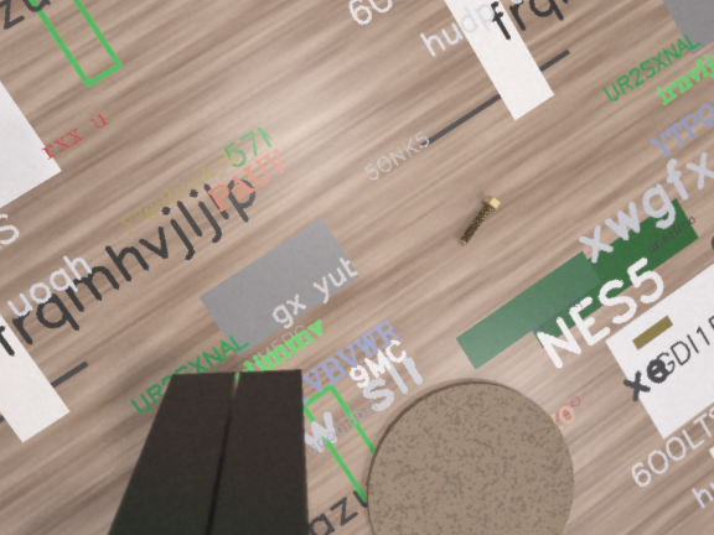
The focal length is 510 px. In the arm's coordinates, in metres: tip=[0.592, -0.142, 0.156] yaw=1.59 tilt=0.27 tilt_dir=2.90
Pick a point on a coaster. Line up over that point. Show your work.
Coaster: pixel (471, 466)
Spot straight below the gripper: (249, 310)
Gap right in the image ≈ 0.093 m
Gap up in the image ≈ -0.072 m
Image right, in the arm's axes = (cos(yaw), sin(yaw)) = (cos(1.59), sin(1.59)) = (-0.019, 1.000)
Image up, in the arm's axes = (-sin(yaw), cos(yaw)) = (-1.000, -0.019)
Move = gap right * image right + gap up * image up = 0.093 * (-0.019, 1.000) + (-0.072) * (-1.000, -0.019) = (0.070, 0.094) m
Target = tip + move = (0.592, -0.142) + (0.070, 0.094) = (0.662, -0.048) m
Distance to move = sqrt(0.070^2 + 0.094^2) = 0.117 m
Lined up already (within 0.02 m)? 0.117 >= 0.02, so no
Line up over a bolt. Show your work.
Bolt: pixel (480, 218)
Spot straight below the gripper: (249, 310)
Gap right in the image ≈ 0.099 m
Gap up in the image ≈ 0.036 m
Image right, in the arm's axes = (cos(yaw), sin(yaw)) = (cos(1.59), sin(1.59)) = (-0.019, 1.000)
Image up, in the arm's axes = (-sin(yaw), cos(yaw)) = (-1.000, -0.019)
Move = gap right * image right + gap up * image up = 0.099 * (-0.019, 1.000) + 0.036 * (-1.000, -0.019) = (-0.038, 0.098) m
Target = tip + move = (0.592, -0.142) + (-0.038, 0.098) = (0.554, -0.044) m
Distance to move = sqrt((-0.038)^2 + 0.098^2) = 0.105 m
Lined up already (within 0.02 m)? 0.105 >= 0.02, so no
